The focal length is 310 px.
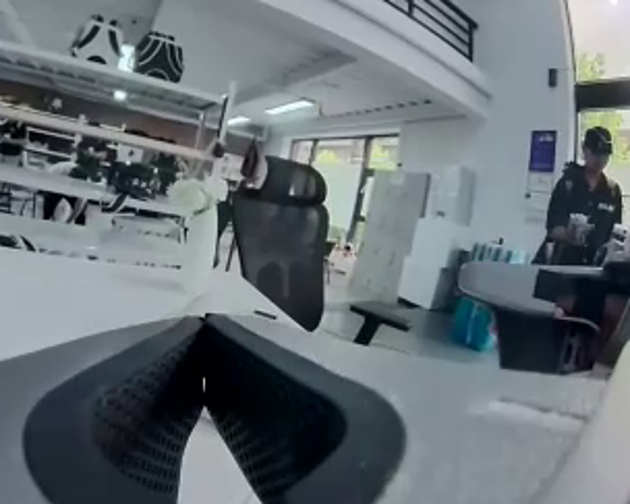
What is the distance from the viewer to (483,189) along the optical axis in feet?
12.051

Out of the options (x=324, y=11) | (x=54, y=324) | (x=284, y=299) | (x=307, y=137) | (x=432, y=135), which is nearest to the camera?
(x=54, y=324)

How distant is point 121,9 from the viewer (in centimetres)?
207.0

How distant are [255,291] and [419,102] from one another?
422.9 cm

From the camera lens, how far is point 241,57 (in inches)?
125.21

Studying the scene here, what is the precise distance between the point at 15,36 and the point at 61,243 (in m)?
3.433

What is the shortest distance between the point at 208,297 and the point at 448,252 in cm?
338.3

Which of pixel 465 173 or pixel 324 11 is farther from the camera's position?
pixel 465 173

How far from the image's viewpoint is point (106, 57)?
141.6 centimetres

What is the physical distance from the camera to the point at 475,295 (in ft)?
0.821

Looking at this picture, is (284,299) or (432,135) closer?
(284,299)

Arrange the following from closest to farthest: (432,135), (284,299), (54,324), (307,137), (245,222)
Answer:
1. (54,324)
2. (245,222)
3. (284,299)
4. (432,135)
5. (307,137)

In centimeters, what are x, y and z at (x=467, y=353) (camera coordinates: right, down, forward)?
(126.4, 85.8, 272.9)

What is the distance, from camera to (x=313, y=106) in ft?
13.473

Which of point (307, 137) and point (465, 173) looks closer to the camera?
point (465, 173)

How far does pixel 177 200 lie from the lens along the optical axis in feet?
2.048

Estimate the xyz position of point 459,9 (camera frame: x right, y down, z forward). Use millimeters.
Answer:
(2019, -2744, 3212)

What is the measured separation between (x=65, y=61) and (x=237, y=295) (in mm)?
1809

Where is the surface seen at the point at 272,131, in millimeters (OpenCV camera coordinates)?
(-632, -1963, 4932)

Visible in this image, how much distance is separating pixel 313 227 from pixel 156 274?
72.7cm

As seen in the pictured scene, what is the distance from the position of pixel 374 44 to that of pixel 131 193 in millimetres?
2325

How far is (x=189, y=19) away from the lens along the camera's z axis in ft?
7.663

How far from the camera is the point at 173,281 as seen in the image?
0.730 m
